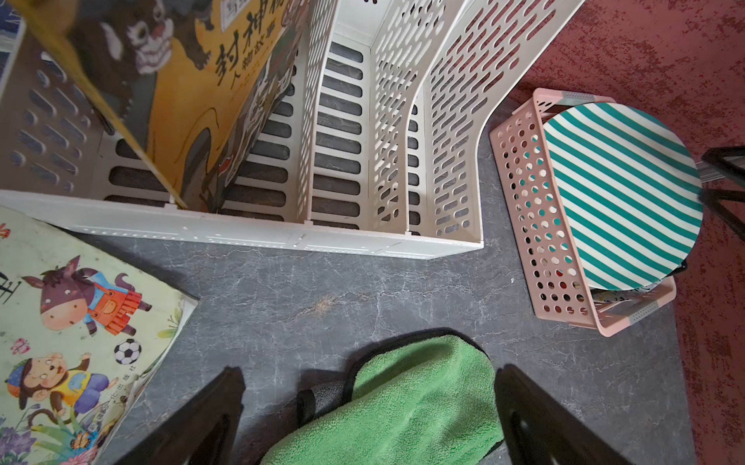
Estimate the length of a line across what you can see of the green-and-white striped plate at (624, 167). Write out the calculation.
True size ≈ 24.7 cm
Edge pixels: (604, 103), (658, 279)
Size in the image = √((658 − 604)² + (279 − 103)²) = 184 px
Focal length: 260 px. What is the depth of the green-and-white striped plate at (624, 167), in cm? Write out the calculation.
Distance = focal length × true size ÷ size in the image = 260 × 24.7 ÷ 184 = 34.9 cm
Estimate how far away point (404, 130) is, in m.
0.23
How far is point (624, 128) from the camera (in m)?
0.38
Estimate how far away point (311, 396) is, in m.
0.23
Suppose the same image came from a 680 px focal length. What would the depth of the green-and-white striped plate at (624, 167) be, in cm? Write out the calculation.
Distance = focal length × true size ÷ size in the image = 680 × 24.7 ÷ 184 = 91.3 cm
